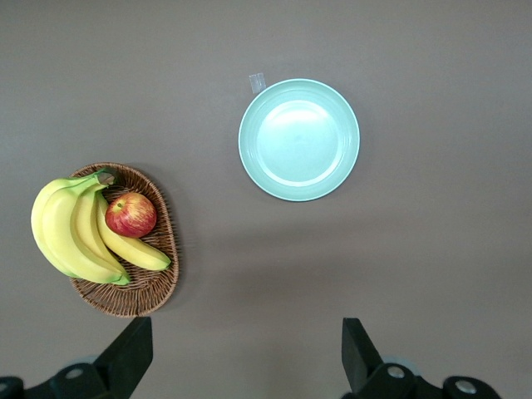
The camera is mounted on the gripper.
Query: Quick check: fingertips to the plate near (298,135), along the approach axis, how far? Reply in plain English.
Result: To be level with the plate near (298,135), the gripper must still advance 15.6 in.
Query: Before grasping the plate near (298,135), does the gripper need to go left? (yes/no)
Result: no
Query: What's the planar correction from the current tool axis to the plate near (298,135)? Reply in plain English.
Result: The in-plane displacement from the gripper axis to the plate near (298,135) amounts to 2.3 in to the right and 5.6 in up.
